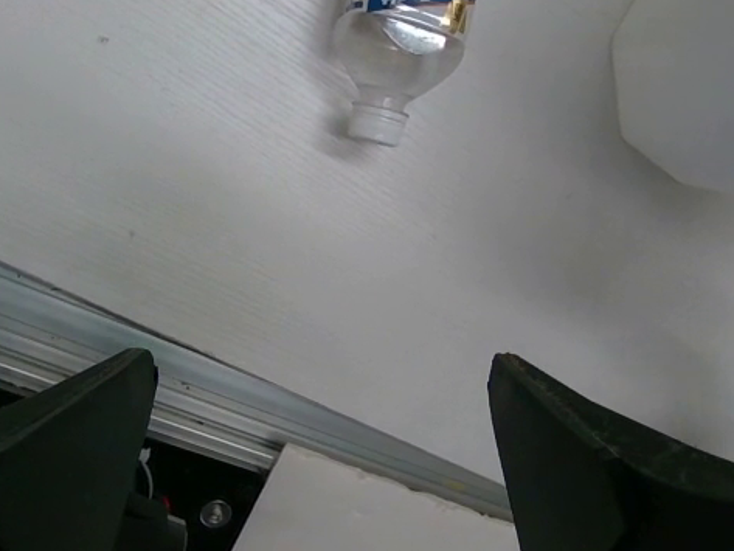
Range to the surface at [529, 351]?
43.6 cm
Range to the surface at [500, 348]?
42.9 cm
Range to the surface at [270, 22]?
34.2 cm
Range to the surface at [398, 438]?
42.4 cm
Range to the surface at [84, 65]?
32.0 cm
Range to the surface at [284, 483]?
40.1 cm
